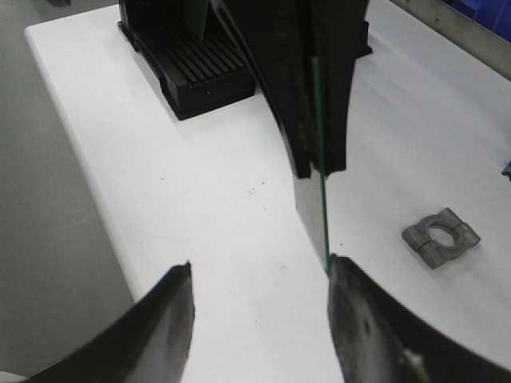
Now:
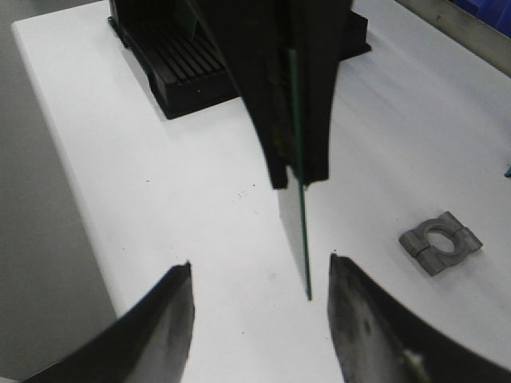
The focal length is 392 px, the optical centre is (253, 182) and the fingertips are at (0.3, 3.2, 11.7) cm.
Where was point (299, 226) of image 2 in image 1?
[320, 214]
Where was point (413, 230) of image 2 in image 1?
[415, 225]
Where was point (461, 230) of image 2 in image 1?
[461, 226]
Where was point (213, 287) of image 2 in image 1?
[226, 279]
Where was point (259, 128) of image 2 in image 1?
[287, 126]
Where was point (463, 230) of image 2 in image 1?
[462, 226]
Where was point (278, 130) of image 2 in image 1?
[303, 127]
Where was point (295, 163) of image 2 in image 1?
[317, 155]
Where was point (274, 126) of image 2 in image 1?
[299, 123]
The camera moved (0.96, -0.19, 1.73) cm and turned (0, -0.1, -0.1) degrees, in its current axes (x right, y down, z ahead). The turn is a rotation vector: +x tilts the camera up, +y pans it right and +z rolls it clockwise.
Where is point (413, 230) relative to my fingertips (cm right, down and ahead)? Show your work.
Match in image 1: (415, 225)
Lens distortion: small
Without the rotation = (415, 225) rotated by (0, 0.1, 0.1) degrees = (416, 225)
Parallax in y = 225 - 230 = -5 px, too small to triangulate
Estimated depth ≈ 32.3 cm
Right of the camera = (x - centre x) × depth / focal length = (413 - 253) × 32.3 / 392 = 13.2 cm
Down from the camera = (y - centre y) × depth / focal length = (230 - 182) × 32.3 / 392 = 4.0 cm
From the fingertips = (right, down, depth) - fingertips = (13.2, 4.0, 32.3) - (0.3, 3.2, 11.7) = (12.9, 0.8, 20.6) cm
Between the fingers? no
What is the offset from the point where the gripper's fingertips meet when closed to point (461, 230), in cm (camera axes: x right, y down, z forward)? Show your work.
Match in image 1: (461, 226)
Lens distortion: small
Without the rotation = (461, 226) rotated by (0, 0.1, 0.1) degrees = (462, 226)
Parallax in y = 226 - 230 = -4 px, too small to triangulate
Estimated depth ≈ 32.2 cm
Right of the camera ≈ 16.9 cm
Down from the camera ≈ 3.9 cm
From the fingertips = (right, down, depth) - fingertips = (16.9, 3.9, 32.2) - (0.3, 3.2, 11.7) = (16.6, 0.7, 20.5) cm
Between the fingers? no
